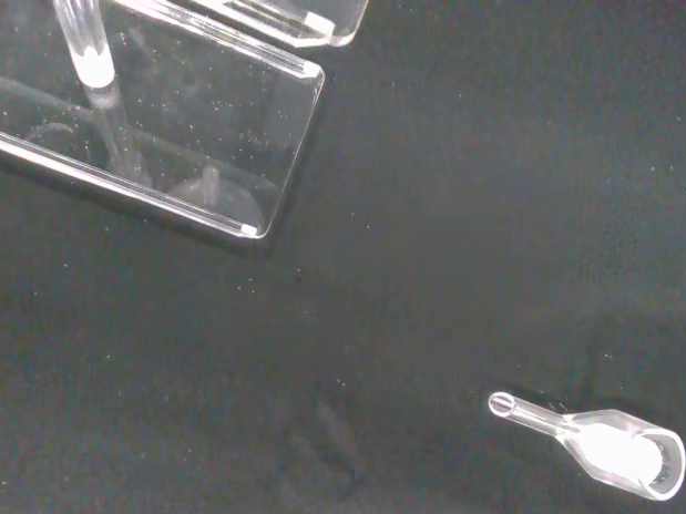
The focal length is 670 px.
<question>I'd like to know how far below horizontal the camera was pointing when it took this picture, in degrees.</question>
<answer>74</answer>
